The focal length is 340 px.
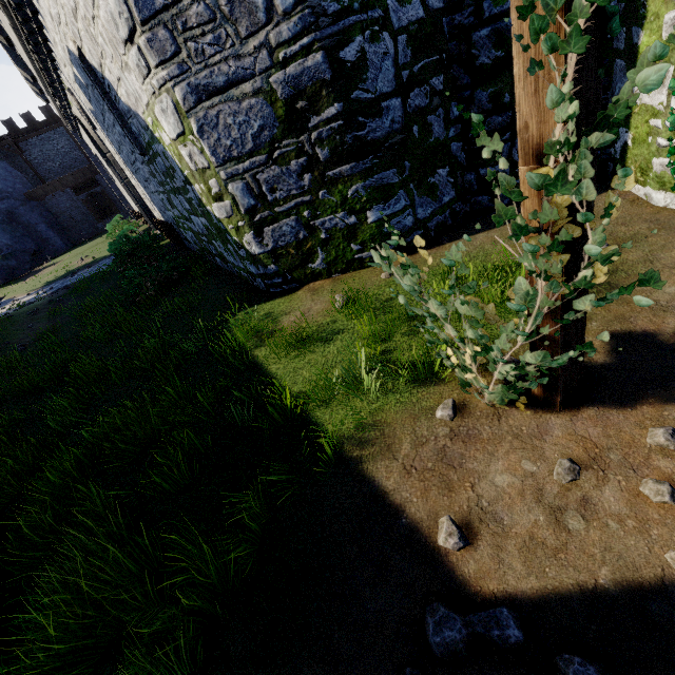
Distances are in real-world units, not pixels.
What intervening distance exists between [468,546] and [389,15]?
6.34 meters

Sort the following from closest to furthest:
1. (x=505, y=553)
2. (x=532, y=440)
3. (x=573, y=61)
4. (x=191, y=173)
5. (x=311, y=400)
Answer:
(x=573, y=61) < (x=505, y=553) < (x=532, y=440) < (x=311, y=400) < (x=191, y=173)

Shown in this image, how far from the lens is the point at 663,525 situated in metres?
2.04

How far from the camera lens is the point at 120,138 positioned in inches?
431

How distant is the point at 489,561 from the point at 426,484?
686 mm

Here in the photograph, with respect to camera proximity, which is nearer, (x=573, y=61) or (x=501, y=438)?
(x=573, y=61)

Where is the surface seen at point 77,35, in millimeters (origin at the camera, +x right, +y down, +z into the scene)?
(-5404, -6281, 7016)

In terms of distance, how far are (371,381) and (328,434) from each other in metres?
0.89

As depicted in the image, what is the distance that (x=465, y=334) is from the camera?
2701 millimetres

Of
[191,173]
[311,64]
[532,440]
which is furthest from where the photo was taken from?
[191,173]

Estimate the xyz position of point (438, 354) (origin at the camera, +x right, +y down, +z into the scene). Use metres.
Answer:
(0.96, 0.17, 3.22)

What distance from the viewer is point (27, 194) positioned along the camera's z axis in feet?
109

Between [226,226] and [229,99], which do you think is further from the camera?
[226,226]

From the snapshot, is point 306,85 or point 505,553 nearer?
point 505,553

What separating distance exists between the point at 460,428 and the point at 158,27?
6.40 meters

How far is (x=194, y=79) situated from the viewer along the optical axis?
16.2ft

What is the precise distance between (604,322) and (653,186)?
2.73m

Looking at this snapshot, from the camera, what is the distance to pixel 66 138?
38.4m

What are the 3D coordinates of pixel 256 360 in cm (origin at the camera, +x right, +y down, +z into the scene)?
(-127, 36, 530)

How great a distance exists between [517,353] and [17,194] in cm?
4626

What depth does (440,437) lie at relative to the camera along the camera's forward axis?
312cm

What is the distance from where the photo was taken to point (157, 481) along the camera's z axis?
376 centimetres

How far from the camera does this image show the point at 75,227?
3584cm
